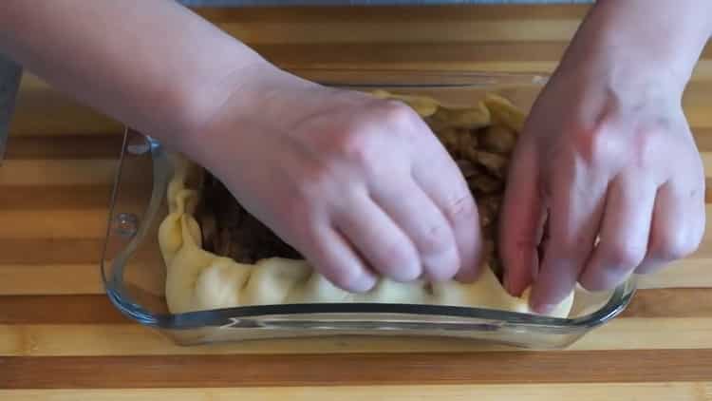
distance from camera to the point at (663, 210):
24.9 in.
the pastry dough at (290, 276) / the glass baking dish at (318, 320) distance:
1.1 in.
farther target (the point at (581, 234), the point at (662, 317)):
The point at (662, 317).
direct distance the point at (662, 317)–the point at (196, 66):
11.3 in.
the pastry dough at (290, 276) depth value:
27.4 in.
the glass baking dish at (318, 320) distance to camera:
26.9 in.
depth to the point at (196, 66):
24.6 in.
